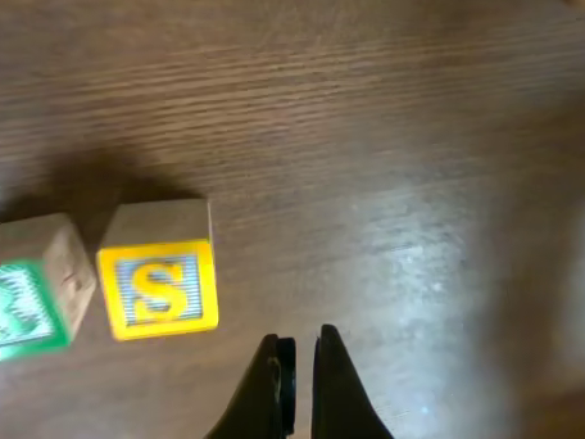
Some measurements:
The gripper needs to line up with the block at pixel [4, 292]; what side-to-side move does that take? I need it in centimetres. That's 7.6cm to the left.
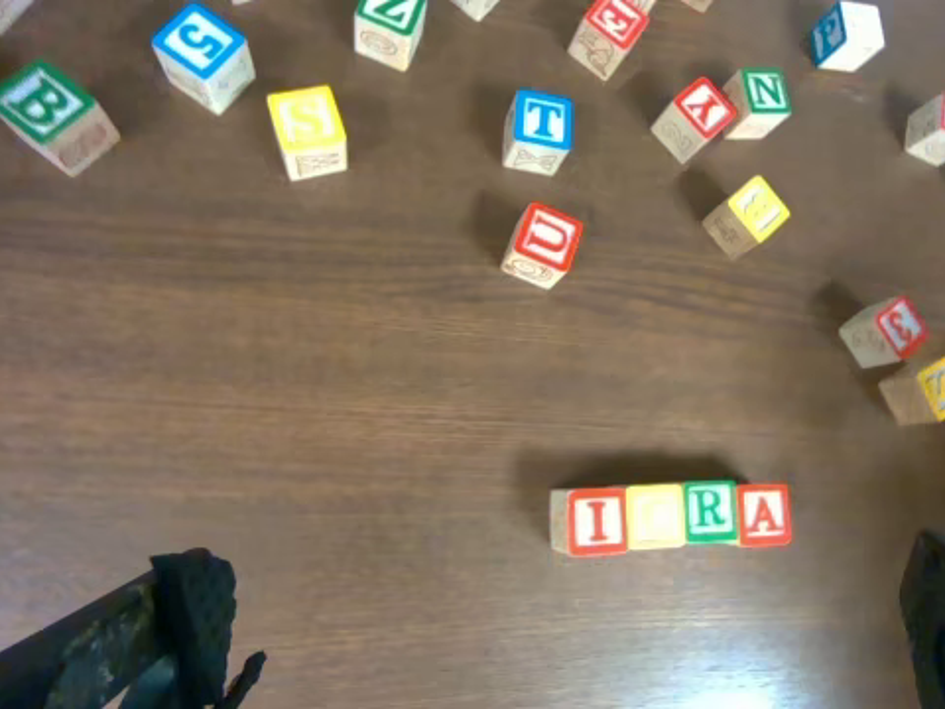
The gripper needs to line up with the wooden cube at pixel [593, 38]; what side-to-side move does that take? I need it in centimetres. That's 2.6cm to the right.
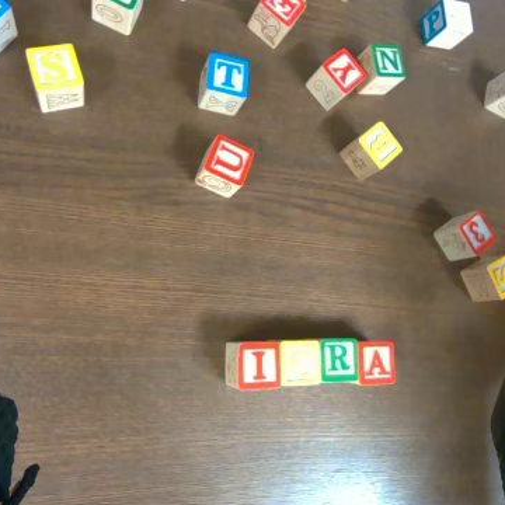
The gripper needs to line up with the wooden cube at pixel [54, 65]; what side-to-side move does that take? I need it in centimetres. That's 12.1cm to the left.
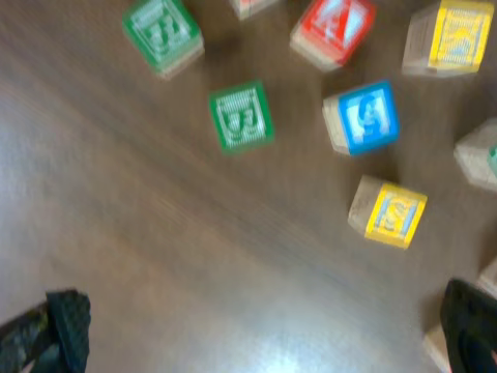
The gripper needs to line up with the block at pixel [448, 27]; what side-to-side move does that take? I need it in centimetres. That's 10.4cm to the right.
